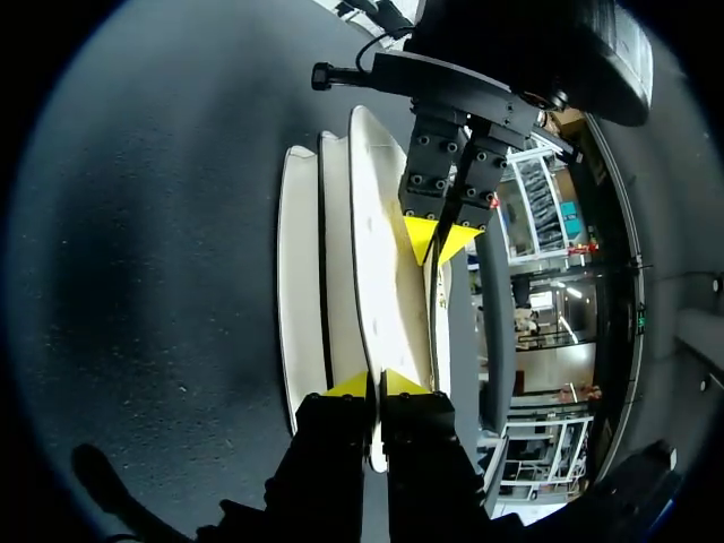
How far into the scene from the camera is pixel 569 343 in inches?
139.79

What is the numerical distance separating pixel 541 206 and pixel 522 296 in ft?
4.296

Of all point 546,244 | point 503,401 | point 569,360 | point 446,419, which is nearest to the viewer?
point 446,419

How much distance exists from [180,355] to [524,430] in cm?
355.8

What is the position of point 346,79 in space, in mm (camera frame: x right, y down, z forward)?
(-13, -89, 77)

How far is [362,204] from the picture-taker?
0.113 metres

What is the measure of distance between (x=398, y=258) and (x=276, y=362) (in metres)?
0.095

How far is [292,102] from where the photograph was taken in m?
0.149

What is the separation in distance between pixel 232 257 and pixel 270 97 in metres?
0.131

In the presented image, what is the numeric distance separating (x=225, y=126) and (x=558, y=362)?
542.2cm

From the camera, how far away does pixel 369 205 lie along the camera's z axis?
11.9 centimetres

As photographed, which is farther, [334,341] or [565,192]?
[565,192]

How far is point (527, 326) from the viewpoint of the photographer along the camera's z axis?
454.6 cm

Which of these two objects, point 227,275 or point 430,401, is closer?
point 430,401

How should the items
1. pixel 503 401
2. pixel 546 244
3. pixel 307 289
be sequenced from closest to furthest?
pixel 307 289
pixel 503 401
pixel 546 244

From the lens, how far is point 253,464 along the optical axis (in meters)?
0.091

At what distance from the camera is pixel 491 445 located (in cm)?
128.9

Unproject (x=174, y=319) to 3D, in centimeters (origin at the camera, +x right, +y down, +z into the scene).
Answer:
(-9.1, 1.7, 7.9)

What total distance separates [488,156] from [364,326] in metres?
0.107

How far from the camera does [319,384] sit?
134 mm

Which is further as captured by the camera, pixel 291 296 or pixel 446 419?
pixel 291 296

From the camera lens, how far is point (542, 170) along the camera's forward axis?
202.8cm

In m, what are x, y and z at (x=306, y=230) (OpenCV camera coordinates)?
(-0.043, -0.032, 0.142)
